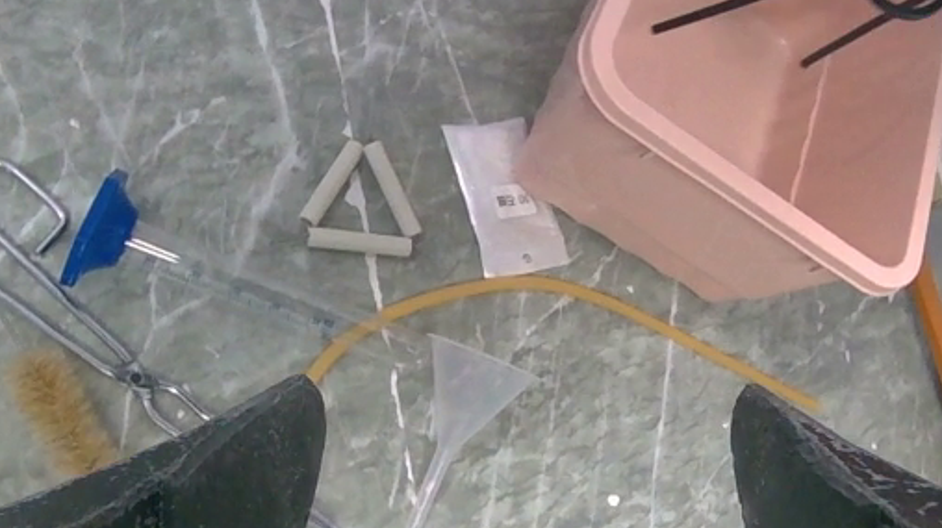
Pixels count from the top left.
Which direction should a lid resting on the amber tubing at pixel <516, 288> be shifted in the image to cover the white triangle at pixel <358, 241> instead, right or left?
left
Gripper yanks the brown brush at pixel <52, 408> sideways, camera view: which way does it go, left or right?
right
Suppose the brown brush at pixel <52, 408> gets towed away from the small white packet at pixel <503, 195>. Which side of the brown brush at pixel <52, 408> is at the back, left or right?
right
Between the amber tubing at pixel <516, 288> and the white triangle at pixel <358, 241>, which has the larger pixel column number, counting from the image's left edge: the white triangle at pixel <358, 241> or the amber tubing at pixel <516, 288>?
the amber tubing
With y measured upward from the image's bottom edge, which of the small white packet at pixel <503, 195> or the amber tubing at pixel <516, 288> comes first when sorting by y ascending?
the amber tubing
